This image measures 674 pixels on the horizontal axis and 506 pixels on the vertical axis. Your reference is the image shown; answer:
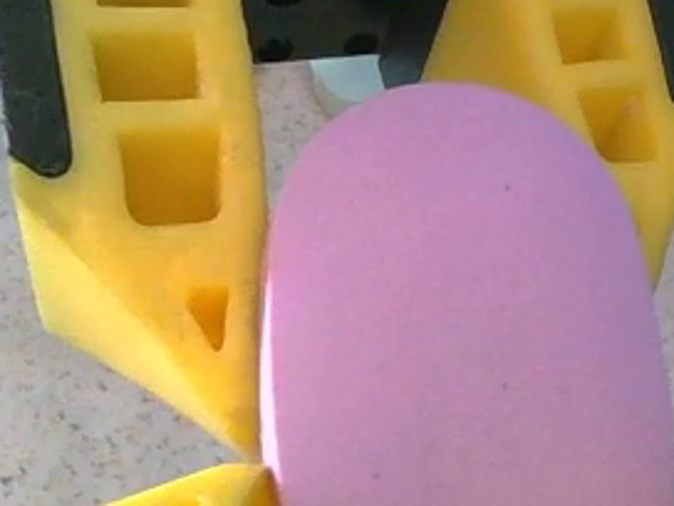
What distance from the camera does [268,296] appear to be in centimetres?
9.7

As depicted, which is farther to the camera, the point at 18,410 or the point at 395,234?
the point at 18,410

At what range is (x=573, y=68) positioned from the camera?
118 mm

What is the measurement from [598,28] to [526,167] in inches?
1.26

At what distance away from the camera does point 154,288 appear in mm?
102

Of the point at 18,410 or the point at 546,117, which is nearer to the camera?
the point at 546,117

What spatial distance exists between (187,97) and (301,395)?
40mm

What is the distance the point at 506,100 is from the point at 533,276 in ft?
0.070

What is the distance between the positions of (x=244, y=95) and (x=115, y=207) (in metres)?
0.018

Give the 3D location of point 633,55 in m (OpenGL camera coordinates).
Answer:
(0.038, 0.025, -0.120)

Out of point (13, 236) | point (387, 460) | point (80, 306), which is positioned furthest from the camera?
point (13, 236)

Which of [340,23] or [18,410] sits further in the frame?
[18,410]

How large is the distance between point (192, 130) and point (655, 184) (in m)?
0.057

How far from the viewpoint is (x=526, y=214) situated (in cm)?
9.9

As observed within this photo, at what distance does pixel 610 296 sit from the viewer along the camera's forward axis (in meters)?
0.098

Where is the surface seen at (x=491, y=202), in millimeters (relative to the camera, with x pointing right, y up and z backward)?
(16, 5, -100)

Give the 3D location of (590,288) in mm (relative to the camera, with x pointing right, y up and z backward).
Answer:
(26, -4, -97)

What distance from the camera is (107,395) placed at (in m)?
0.435

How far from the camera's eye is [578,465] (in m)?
0.092

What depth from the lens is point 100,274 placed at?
0.334 ft

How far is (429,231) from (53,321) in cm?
4.8

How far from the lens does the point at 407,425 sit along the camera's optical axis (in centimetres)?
9.1

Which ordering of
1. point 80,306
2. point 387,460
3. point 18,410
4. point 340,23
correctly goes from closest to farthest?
1. point 387,460
2. point 80,306
3. point 340,23
4. point 18,410
